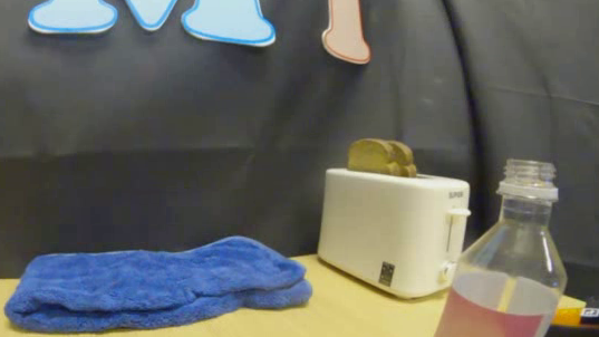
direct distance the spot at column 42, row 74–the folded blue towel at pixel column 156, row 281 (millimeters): 353
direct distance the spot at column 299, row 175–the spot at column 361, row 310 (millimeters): 290
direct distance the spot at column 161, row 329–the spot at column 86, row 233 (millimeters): 213
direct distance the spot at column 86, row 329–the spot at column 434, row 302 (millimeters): 437
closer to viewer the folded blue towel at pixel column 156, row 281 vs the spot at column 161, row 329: spot at column 161, row 329
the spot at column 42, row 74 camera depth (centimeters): 37.5
